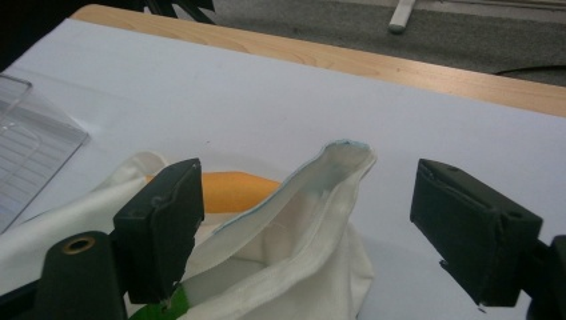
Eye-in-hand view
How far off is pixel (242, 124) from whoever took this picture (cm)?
around 29.8 cm
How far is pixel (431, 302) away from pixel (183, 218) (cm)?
around 19.3 cm
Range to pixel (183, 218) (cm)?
around 8.0 cm
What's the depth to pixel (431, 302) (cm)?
around 19.7 cm
